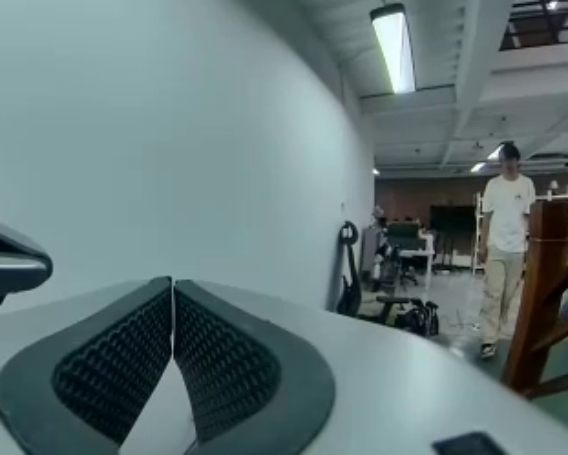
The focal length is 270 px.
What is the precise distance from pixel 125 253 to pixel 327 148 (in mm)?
1799

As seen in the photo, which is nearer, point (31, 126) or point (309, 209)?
point (31, 126)

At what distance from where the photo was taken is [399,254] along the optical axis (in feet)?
12.837

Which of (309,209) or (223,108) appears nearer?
(223,108)

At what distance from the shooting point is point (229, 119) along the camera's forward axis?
0.998m

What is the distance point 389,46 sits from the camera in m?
1.565

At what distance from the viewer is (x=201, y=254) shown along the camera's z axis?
37.42 inches

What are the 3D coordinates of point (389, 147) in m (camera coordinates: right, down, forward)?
(2.166, -1.475, 5.600)

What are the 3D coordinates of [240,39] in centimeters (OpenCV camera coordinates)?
(-13.9, -79.9, 101.0)

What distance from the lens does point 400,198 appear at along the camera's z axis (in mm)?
6511

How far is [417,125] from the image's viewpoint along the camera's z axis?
440.7 cm

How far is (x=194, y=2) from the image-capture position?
0.736 m

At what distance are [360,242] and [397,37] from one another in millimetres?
2503

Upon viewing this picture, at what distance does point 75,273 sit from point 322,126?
1.883m

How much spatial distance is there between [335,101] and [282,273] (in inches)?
62.53

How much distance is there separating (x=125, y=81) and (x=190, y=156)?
327mm

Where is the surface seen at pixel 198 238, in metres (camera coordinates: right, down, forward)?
(-0.280, 0.045, 0.918)

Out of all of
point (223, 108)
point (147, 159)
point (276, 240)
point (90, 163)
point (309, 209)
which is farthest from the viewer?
point (309, 209)

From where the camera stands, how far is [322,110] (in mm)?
2017

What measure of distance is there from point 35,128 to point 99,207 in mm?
246

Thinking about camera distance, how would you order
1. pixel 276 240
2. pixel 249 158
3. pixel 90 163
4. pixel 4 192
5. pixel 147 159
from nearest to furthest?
1. pixel 4 192
2. pixel 90 163
3. pixel 147 159
4. pixel 249 158
5. pixel 276 240

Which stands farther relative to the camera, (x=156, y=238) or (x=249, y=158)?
(x=249, y=158)

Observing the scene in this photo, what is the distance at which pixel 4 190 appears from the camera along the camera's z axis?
357 mm
